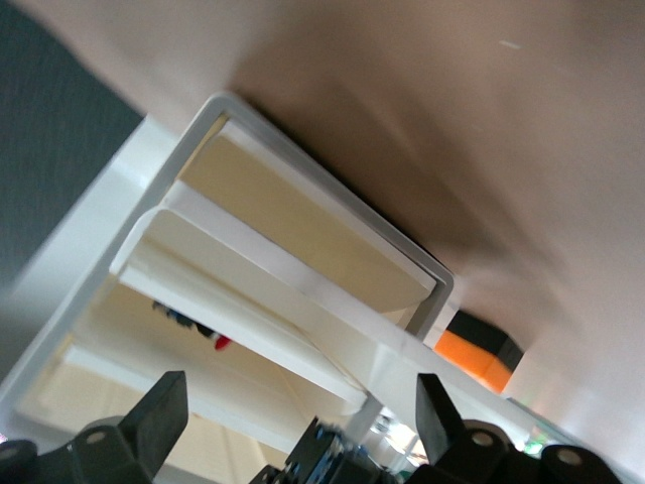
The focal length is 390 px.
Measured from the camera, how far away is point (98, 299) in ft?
0.946

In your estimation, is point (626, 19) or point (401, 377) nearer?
point (626, 19)

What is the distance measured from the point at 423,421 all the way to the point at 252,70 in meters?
0.221

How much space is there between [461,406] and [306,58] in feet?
0.737

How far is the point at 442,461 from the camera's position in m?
0.093

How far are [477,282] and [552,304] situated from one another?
0.080 meters

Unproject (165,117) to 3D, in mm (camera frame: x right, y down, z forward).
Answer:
(-240, -194, 584)

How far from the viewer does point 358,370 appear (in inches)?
11.38

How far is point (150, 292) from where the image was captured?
289 mm

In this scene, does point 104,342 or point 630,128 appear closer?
point 630,128

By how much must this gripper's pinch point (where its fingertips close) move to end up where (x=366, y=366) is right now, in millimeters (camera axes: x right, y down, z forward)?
(39, 23, 113)

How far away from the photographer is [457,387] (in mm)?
246

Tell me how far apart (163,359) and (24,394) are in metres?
0.094

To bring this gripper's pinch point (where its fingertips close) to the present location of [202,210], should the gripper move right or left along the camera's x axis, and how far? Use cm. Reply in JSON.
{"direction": "left", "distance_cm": 6.3}

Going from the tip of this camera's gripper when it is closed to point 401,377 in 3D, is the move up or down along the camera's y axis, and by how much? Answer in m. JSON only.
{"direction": "down", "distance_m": 0.025}

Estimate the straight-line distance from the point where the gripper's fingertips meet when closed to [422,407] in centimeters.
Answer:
5.2

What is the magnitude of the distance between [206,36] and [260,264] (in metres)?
0.148

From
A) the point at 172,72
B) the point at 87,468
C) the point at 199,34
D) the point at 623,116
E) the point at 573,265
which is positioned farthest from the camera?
the point at 172,72

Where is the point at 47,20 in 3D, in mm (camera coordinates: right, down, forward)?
(-347, -281, 485)

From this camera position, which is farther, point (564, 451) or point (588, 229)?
point (588, 229)

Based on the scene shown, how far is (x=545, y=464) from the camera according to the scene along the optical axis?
9.5 cm

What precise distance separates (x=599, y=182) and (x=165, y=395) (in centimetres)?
17.3

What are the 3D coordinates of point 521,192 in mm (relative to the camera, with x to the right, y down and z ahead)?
(92, -25, 182)

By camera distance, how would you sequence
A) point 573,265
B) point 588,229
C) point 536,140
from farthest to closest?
point 573,265, point 588,229, point 536,140

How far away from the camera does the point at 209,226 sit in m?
0.235

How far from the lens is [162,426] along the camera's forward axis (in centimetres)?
12.8

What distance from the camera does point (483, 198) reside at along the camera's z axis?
8.27 inches
